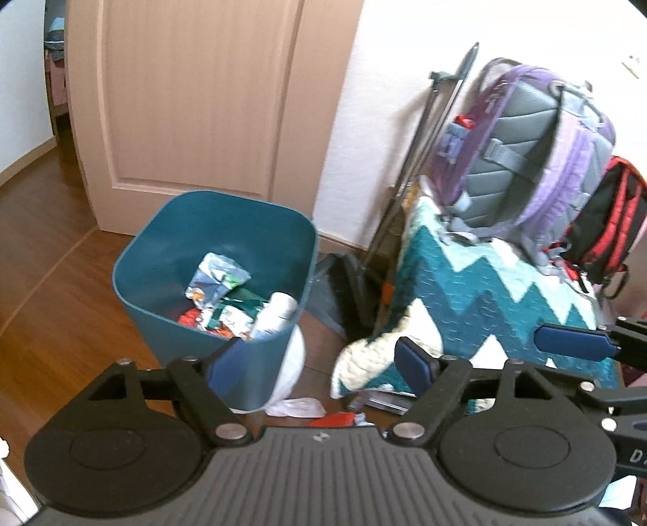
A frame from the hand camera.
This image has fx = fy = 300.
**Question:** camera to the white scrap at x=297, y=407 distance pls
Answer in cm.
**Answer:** 66.2 cm

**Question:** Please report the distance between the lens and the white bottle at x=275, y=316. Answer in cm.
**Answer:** 44.5 cm

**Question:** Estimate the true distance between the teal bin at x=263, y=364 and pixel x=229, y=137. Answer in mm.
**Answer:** 588 mm

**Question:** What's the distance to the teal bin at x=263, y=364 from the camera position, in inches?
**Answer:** 13.1 in

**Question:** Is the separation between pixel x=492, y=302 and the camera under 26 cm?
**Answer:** no

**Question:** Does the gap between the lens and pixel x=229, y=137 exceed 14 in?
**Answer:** yes

